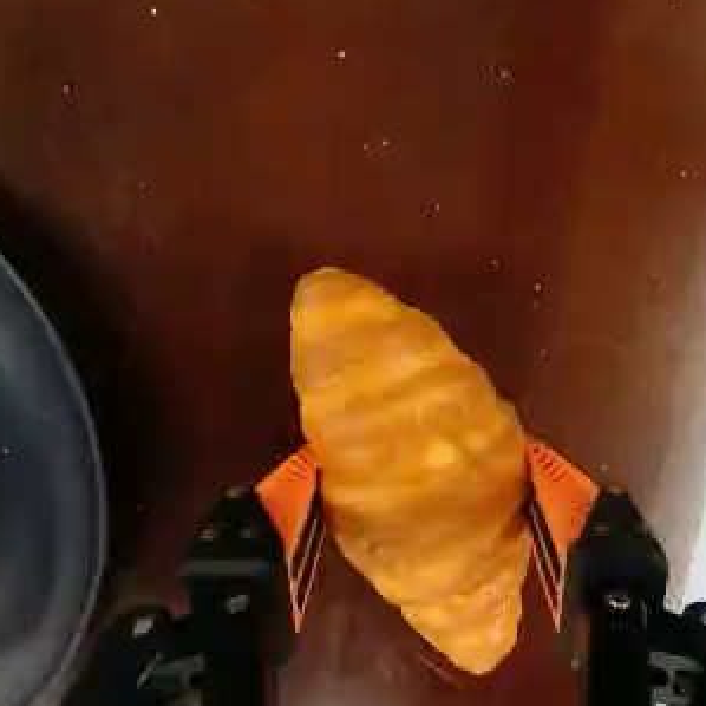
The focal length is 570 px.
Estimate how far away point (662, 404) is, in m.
0.216
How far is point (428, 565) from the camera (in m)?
0.164
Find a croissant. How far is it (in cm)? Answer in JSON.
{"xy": [414, 438], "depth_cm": 15.8}
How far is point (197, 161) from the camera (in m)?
0.191
